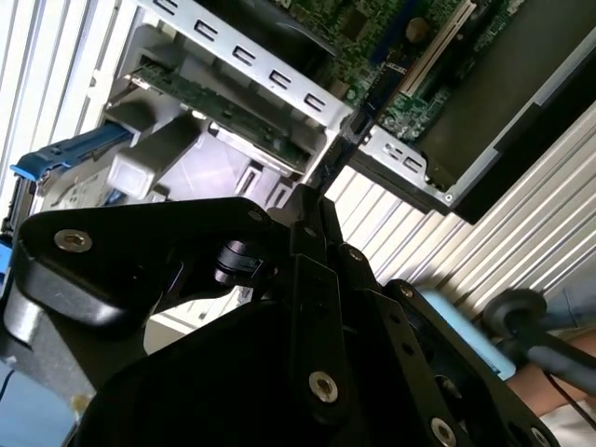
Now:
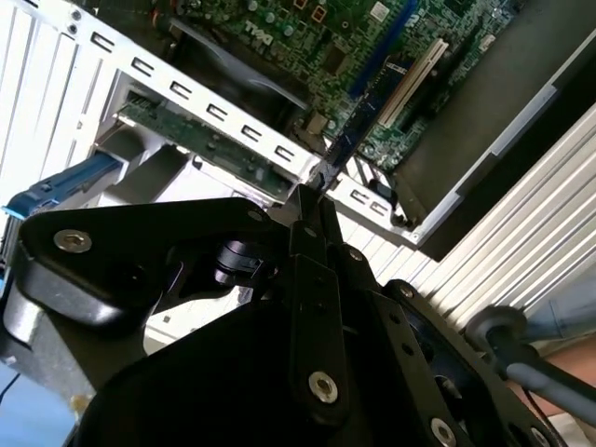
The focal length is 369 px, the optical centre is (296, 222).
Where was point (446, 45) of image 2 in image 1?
[474, 6]
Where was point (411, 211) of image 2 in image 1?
[437, 178]
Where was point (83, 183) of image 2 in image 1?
[93, 151]
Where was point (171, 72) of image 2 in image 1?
[196, 9]
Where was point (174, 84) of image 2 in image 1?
[199, 23]
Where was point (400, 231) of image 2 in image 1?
[433, 191]
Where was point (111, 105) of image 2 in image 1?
[126, 60]
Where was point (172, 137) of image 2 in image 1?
[188, 101]
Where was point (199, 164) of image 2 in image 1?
[215, 131]
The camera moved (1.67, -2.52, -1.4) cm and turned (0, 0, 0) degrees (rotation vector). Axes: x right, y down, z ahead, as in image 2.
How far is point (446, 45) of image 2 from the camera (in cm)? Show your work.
Match in image 1: (474, 6)
Lens distortion: small
Corrected for the turn = (474, 6) rotated by (0, 0, 0) degrees = (474, 6)
Parallax in y = 6 - 45 = -39 px
Pixels from centre = 6 - 222 = -216 px
Depth = (focal length * move down - pixels from centre * move ahead) / parallax = (369 * (-2.52) - (-216) * (-1.4)) / (-39) = (-929.88 - 302.4) / (-39) = -1232.28 / (-39) = 31.6 cm
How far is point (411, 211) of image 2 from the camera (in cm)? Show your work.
Match in image 1: (437, 178)
Lens distortion: small
Corrected for the turn = (437, 178) rotated by (0, 0, 0) degrees = (437, 178)
Parallax in y = 178 - 211 = -33 px
Pixels from centre = 178 - 222 = -44 px
Depth = (focal length * move down - pixels from centre * move ahead) / parallax = (369 * (-2.52) - (-44) * (-1.4)) / (-33) = (-929.88 - 61.6) / (-33) = -991.48 / (-33) = 30.0 cm
